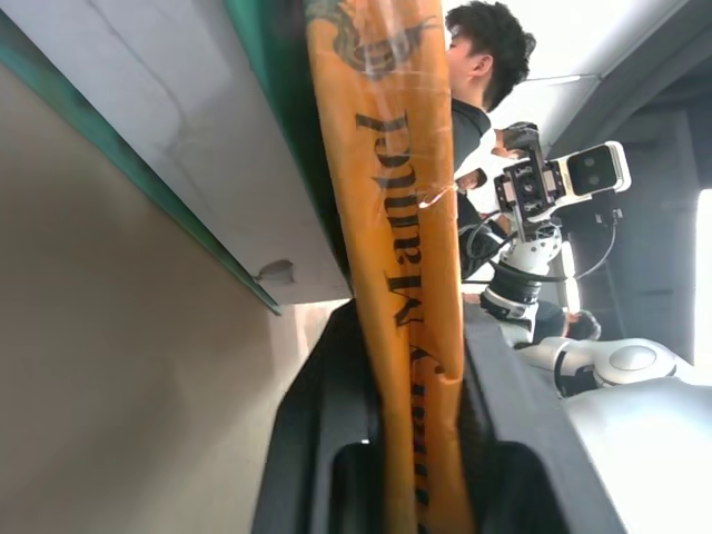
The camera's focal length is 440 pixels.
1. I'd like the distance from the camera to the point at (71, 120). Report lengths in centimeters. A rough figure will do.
approx. 8 cm
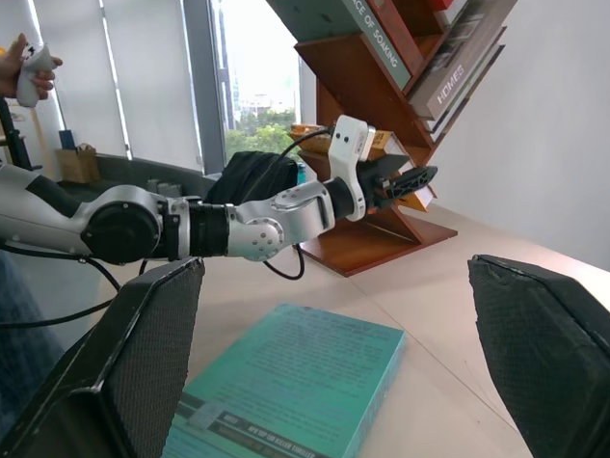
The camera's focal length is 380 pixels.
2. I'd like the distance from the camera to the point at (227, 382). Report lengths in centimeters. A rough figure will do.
approx. 36 cm
